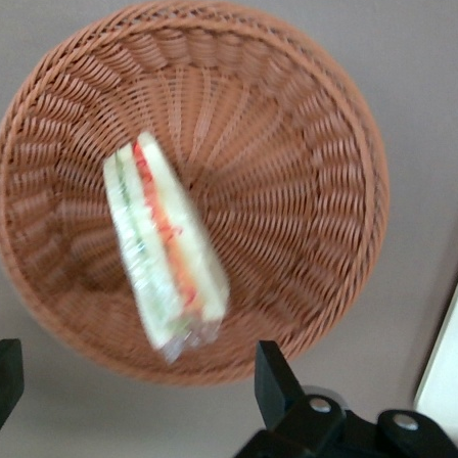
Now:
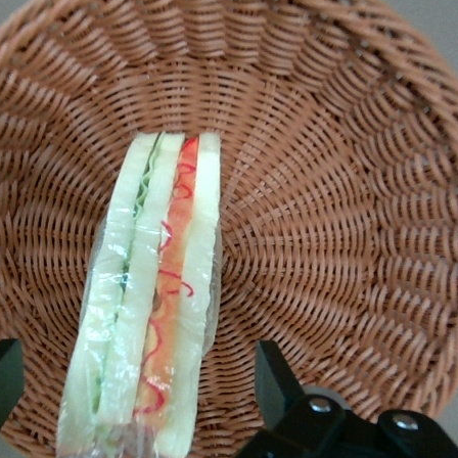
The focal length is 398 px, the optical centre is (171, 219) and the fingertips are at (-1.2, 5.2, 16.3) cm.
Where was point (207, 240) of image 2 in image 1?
[174, 197]
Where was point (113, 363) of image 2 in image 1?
[158, 290]
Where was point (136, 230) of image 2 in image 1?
[134, 216]
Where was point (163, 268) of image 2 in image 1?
[158, 228]
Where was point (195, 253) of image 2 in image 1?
[171, 207]
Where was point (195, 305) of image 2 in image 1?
[186, 236]
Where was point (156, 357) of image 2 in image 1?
[179, 274]
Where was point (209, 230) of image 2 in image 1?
[172, 191]
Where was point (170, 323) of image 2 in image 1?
[177, 253]
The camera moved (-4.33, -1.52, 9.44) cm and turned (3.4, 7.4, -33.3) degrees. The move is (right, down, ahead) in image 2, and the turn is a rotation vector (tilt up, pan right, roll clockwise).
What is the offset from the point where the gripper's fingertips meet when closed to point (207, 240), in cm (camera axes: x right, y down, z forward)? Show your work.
Match in image 1: (174, 197)
Lens distortion: small
Corrected for the turn = (174, 197) rotated by (-3.4, -7.4, 33.3) degrees = (130, 210)
Disparity in x = 130 - 207 = -77 px
Pixels from centre = 130 - 171 = -41 px
Depth = (focal length * move right - pixels from centre * move ahead) / disparity = (398 * (-4.33) - (-41) * 9.44) / (-77) = (-1723.34 - (-387.04)) / (-77) = -1336.3 / (-77) = 17.4 cm
Right of the camera = (x - centre x) * depth / focal length = (207 - 171) * 17.4 / 398 = 1.6 cm
Down from the camera = (y - centre y) * depth / focal length = (240 - 219) * 17.4 / 398 = 0.9 cm
From the fingertips = (right, down, depth) - fingertips = (1.6, 0.9, 17.4) - (-1.2, 5.2, 16.3) = (2.8, -4.3, 1.1) cm
Is that point where the fingertips would close? no
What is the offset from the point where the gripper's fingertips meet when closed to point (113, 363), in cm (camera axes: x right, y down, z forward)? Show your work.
Match in image 1: (158, 290)
Lens distortion: small
Corrected for the turn = (158, 290) rotated by (-3.4, -7.4, 33.3) degrees = (63, 281)
Disparity in y = 281 - 363 = -82 px
Pixels from centre = 281 - 219 = 62 px
Depth = (focal length * move down - pixels from centre * move ahead) / disparity = (398 * (-1.52) - 62 * 9.44) / (-82) = (-604.96 - 585.28) / (-82) = -1190.24 / (-82) = 14.5 cm
Right of the camera = (x - centre x) * depth / focal length = (113 - 171) * 14.5 / 398 = -2.1 cm
Down from the camera = (y - centre y) * depth / focal length = (363 - 219) * 14.5 / 398 = 5.2 cm
From the fingertips = (right, down, depth) - fingertips = (-2.1, 5.2, 14.5) - (-1.2, 5.2, 16.3) = (-0.9, 0.0, -1.8) cm
Is that point where the fingertips would close? yes
